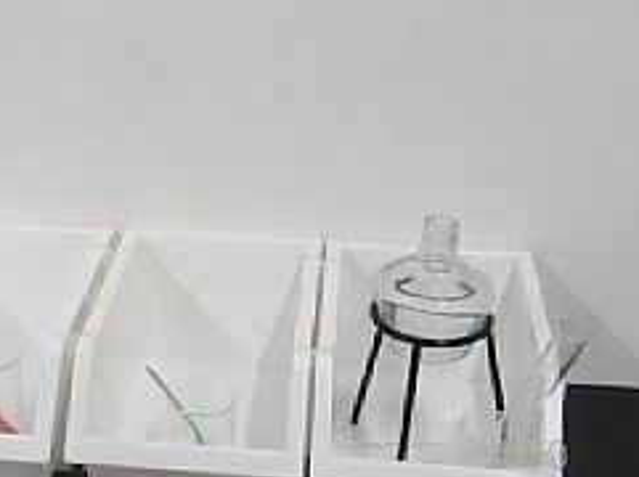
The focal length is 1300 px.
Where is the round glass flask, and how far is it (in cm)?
(433, 311), 88.1 cm
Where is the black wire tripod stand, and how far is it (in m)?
(486, 324), 0.976 m
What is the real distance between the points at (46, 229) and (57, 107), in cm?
9.8
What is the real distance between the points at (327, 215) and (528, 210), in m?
0.149
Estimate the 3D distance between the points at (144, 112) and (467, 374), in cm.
32.1
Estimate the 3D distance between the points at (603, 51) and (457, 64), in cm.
10.2
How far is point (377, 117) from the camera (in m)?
0.954
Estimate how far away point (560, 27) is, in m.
0.914
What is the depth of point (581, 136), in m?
0.944
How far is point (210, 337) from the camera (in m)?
1.039
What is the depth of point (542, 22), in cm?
91.4
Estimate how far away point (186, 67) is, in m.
0.964
